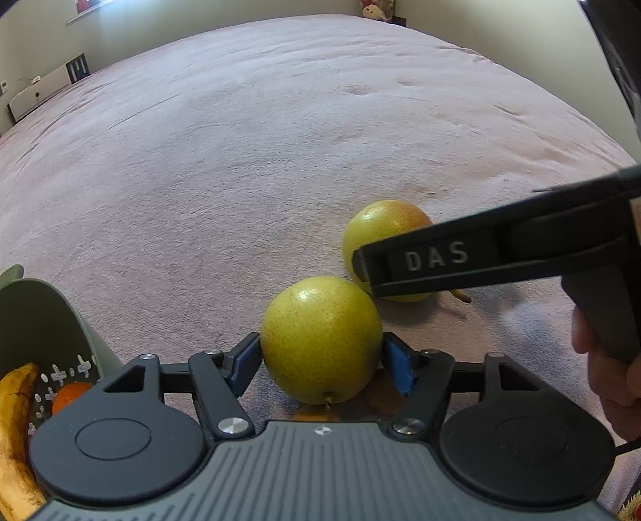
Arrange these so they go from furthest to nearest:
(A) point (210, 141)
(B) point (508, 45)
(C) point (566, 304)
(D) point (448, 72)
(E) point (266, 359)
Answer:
(B) point (508, 45) → (D) point (448, 72) → (A) point (210, 141) → (C) point (566, 304) → (E) point (266, 359)

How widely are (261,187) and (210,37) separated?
1.032 m

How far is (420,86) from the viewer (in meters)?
0.418

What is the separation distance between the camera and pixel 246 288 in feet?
0.653

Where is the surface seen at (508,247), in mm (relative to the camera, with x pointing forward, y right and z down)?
(61, 44, -5)

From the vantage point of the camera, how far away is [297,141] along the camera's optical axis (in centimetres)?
30.4

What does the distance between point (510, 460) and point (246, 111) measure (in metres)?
0.432

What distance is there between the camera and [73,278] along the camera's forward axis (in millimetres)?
205

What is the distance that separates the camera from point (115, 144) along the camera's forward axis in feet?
1.138

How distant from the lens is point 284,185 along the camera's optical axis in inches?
10.19

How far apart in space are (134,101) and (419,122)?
55.9 cm

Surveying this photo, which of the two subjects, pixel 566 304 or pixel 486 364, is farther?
pixel 566 304

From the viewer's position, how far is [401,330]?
18.0 cm

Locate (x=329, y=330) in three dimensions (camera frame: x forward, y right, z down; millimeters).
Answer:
(119, 3, 25)

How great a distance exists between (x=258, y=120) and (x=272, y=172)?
0.398ft

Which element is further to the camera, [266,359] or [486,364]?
[266,359]

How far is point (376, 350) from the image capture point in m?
0.128

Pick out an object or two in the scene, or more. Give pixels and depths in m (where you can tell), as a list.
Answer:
- banana (16,421)
- green colander (48,316)
- yellow-green pear (320,340): 0.118 m
- orange (68,397)
